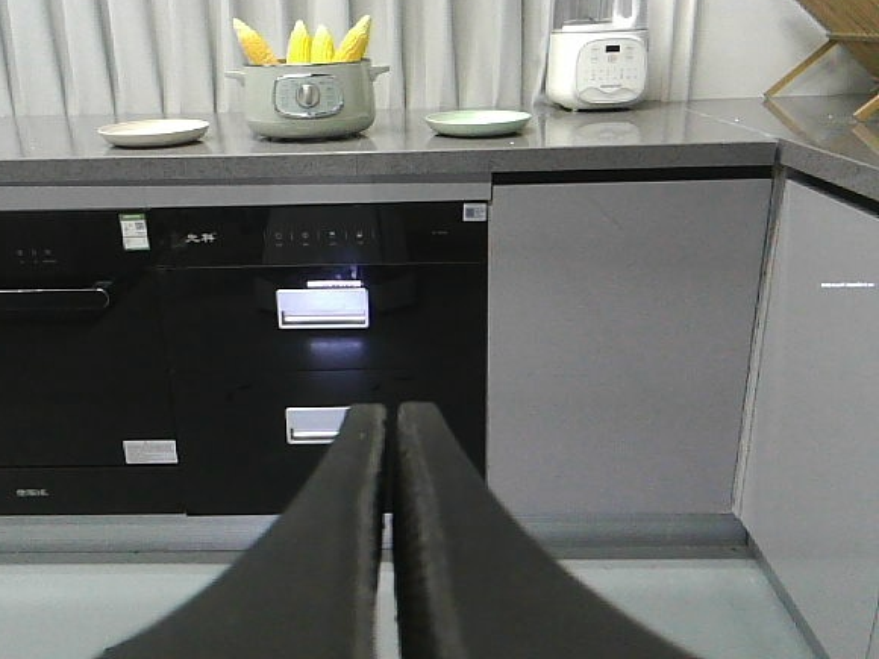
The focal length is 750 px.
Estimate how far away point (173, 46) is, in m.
1.796
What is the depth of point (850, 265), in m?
1.027
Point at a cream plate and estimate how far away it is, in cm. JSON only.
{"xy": [153, 132], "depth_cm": 141.8}
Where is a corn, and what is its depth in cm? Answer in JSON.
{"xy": [352, 49], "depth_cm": 134.2}
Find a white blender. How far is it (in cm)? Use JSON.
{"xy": [597, 41], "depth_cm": 156.4}
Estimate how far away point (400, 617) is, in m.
0.105
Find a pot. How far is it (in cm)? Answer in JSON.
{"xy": [294, 99], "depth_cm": 128.7}
